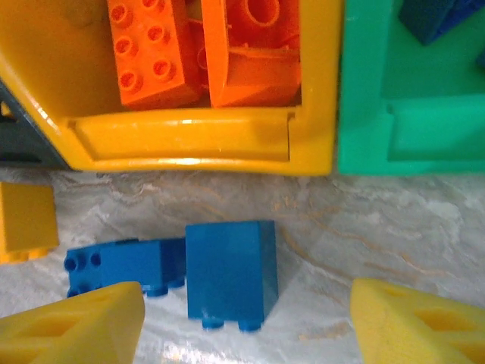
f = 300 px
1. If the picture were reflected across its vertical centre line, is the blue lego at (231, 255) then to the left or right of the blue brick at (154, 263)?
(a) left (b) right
(a) left
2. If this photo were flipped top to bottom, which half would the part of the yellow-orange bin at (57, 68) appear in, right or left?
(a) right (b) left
(b) left
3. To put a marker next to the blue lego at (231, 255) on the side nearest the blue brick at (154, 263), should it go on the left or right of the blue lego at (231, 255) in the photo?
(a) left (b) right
(a) left
